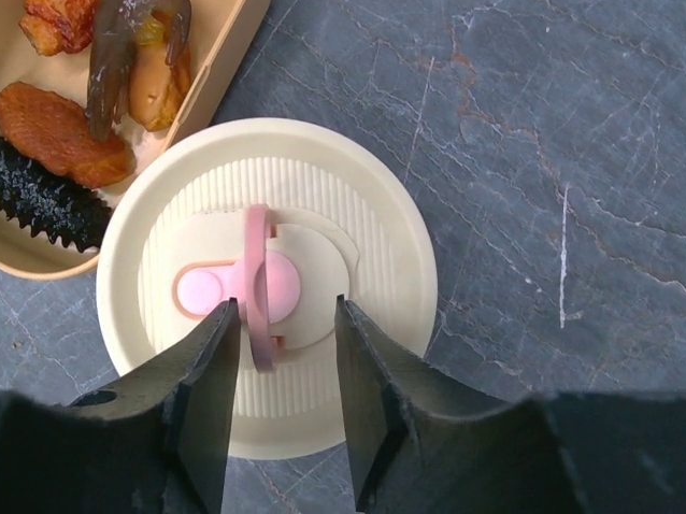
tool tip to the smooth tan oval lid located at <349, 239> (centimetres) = 3.4
